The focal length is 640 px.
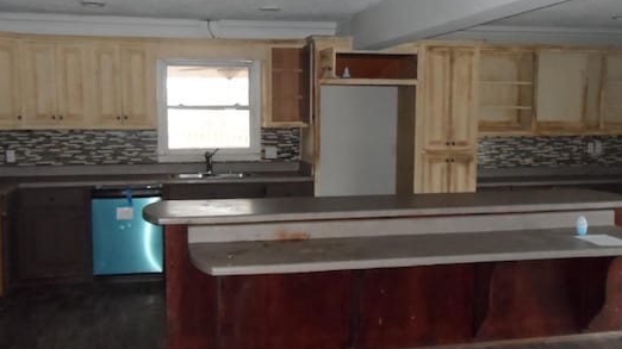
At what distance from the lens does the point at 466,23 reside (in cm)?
405

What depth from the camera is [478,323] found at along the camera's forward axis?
406 cm

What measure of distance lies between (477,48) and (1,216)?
4363 millimetres

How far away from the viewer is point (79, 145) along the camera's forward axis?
5864 mm

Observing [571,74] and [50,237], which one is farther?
[571,74]

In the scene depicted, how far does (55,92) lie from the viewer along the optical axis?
5505 mm

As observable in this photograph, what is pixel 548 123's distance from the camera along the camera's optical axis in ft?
21.2

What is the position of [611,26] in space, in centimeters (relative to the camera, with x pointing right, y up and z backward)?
(298, 147, -648)

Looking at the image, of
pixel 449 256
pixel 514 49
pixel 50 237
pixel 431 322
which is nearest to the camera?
pixel 449 256

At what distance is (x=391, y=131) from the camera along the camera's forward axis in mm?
6326

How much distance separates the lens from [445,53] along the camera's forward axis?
5.95 m

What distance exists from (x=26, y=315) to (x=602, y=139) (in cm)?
594

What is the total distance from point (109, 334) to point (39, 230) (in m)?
1.46

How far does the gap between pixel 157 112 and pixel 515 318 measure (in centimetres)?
349

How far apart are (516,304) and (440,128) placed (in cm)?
225

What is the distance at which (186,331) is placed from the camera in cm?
369

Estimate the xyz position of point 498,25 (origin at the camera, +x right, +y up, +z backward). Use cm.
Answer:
(187, 149, -648)

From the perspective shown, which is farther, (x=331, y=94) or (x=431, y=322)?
(x=331, y=94)

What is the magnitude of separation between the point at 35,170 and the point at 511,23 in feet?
15.5

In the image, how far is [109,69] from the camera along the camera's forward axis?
5.60 metres

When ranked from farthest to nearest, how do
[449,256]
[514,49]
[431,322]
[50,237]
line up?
[514,49] → [50,237] → [431,322] → [449,256]

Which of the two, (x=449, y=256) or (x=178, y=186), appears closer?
(x=449, y=256)

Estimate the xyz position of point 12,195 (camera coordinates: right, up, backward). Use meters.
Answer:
(-2.41, -0.17, -5.07)
